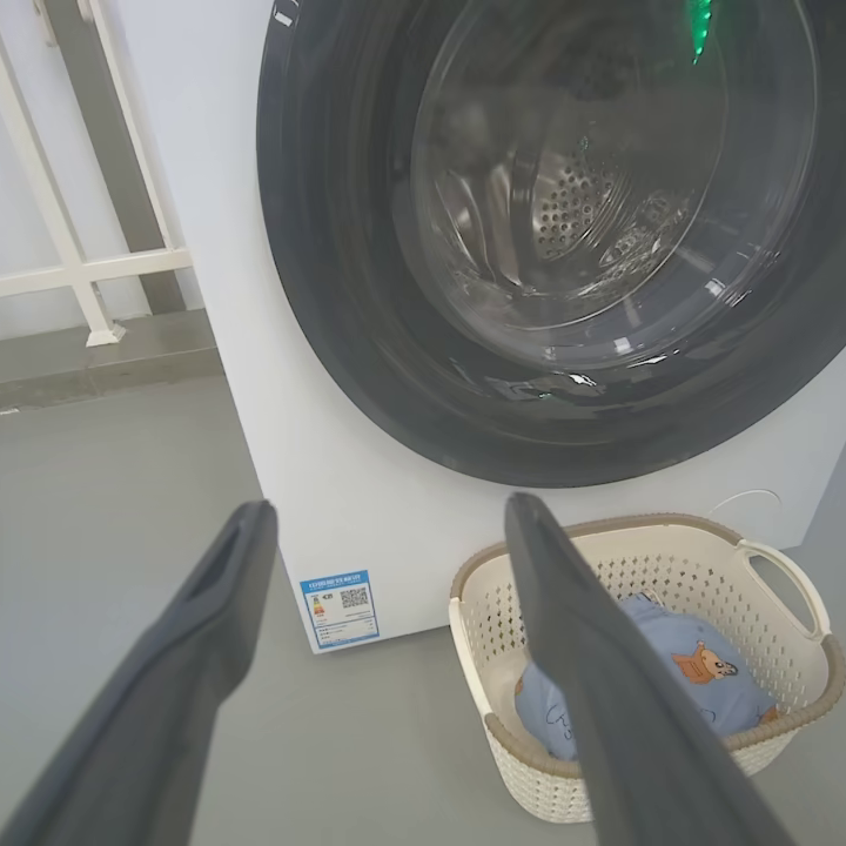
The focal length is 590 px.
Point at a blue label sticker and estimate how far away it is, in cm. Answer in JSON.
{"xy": [337, 595], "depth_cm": 55.1}
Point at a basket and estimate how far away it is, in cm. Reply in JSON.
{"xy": [671, 554], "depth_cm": 57.3}
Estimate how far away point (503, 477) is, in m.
0.48
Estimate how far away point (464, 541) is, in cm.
54.6
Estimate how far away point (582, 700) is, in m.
0.08
